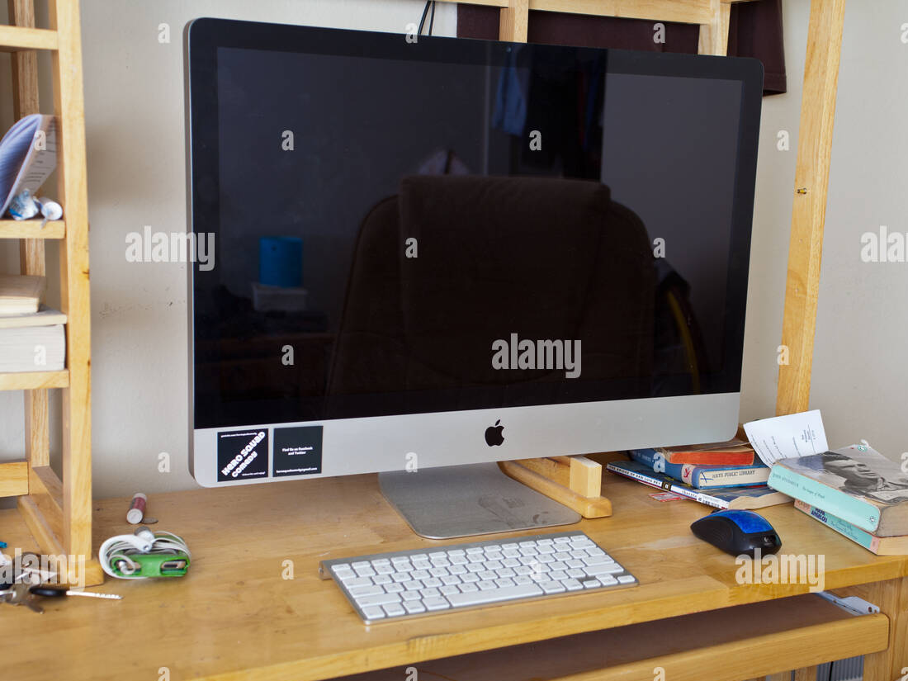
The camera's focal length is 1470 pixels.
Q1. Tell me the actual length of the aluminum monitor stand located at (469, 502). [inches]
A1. 8.5 in

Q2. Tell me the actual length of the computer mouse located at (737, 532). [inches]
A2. 3.7 in

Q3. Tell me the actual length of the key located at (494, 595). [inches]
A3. 3.4 in

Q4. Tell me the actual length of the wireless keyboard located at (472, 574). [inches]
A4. 11.0 in

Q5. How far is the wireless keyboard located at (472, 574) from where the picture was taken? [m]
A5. 1.386 m

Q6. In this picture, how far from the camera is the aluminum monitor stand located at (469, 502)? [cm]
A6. 158.8 cm

